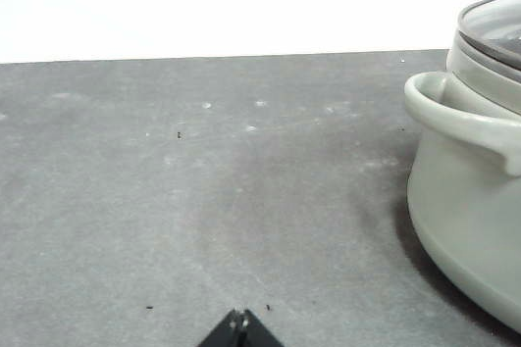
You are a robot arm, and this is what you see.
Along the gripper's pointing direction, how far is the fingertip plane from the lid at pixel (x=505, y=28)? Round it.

Around 20 centimeters

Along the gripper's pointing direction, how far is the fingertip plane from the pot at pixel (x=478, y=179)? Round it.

Around 10 centimeters

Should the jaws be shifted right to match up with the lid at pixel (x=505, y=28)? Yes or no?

Yes

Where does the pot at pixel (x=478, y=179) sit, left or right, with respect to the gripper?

Right

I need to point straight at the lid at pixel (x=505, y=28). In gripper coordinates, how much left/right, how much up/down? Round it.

Right 17 centimeters and up 10 centimeters

